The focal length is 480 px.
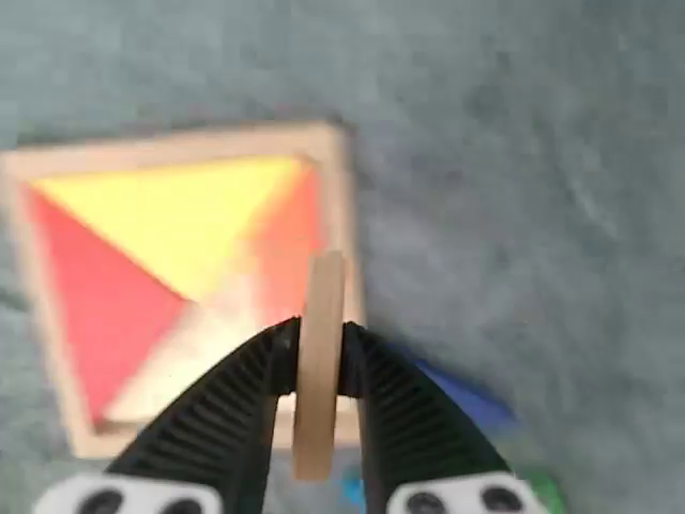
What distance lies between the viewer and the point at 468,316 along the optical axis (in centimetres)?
19.1

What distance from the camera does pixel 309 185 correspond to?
0.174 metres

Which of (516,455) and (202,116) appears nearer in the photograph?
(202,116)

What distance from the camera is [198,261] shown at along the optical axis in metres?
0.183

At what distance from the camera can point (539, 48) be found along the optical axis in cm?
16.6

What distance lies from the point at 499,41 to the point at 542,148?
4.0cm

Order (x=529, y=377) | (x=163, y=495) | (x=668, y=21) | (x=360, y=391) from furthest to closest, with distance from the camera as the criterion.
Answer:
1. (x=529, y=377)
2. (x=668, y=21)
3. (x=360, y=391)
4. (x=163, y=495)

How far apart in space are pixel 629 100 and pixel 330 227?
113 millimetres

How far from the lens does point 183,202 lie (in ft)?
0.579

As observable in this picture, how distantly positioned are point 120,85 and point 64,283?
80mm

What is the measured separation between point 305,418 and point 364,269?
3.31 inches

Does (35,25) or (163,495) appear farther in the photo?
(35,25)

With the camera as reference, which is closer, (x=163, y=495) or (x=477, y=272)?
(x=163, y=495)

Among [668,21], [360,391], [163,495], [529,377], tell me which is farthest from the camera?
[529,377]

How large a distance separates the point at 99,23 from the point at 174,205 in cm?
6.8

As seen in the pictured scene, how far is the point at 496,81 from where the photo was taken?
17.0cm

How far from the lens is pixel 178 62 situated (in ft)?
0.567

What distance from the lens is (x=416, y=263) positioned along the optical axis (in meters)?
0.187

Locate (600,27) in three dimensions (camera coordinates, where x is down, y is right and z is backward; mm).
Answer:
(-75, 88, -163)

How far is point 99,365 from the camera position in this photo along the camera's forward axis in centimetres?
20.1

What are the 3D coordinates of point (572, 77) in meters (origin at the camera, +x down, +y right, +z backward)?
(-0.060, 0.081, -0.168)

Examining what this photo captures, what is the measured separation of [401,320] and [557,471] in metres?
0.093

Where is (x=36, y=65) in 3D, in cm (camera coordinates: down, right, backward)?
(-6.7, -10.8, -17.5)
